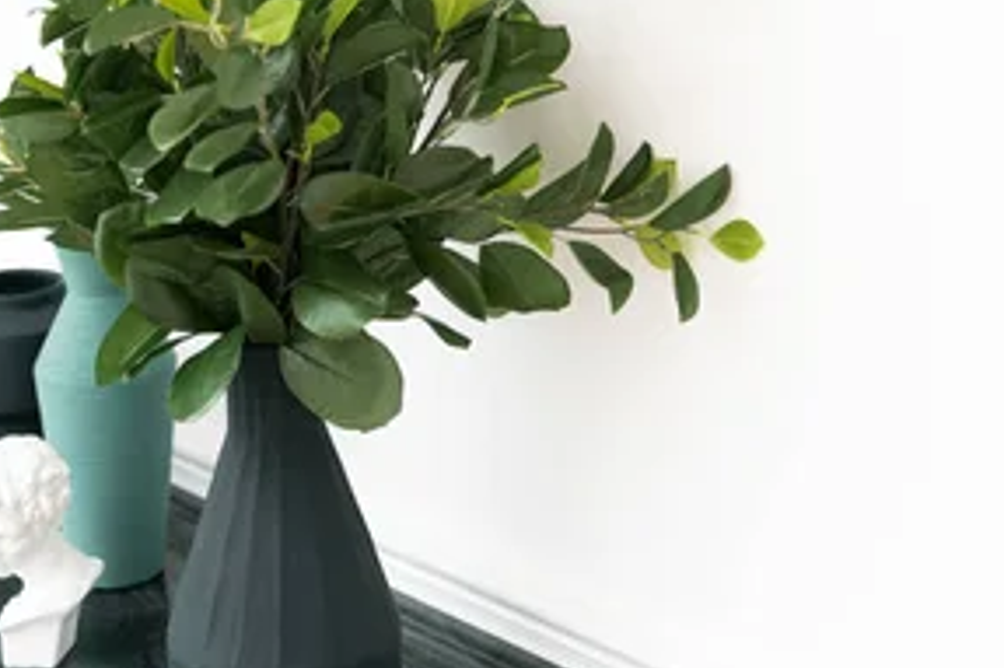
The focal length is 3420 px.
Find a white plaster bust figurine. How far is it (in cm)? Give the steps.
Position in the image: (29, 547)
Edges: (8, 438), (54, 666)
Apparent size = sqrt((54 - 8)**2 + (666 - 438)**2) = 233 px
True size ~ 13.7 cm
Distance = focal length * true size / apparent size = 3420 * 13.7 / 233 = 201.1 cm
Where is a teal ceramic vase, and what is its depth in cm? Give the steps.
Position in the image: (106, 431)
Edges: (71, 253), (134, 582)
Apparent size = sqrt((134 - 71)**2 + (582 - 253)**2) = 335 px
True size ~ 20.8 cm
Distance = focal length * true size / apparent size = 3420 * 20.8 / 335 = 212.3 cm
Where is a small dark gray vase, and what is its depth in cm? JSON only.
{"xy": [281, 610], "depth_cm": 187.4}
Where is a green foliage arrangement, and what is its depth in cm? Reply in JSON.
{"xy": [313, 99], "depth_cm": 186.6}
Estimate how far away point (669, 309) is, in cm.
194.6
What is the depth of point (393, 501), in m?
2.131
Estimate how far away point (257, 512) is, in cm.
189.1
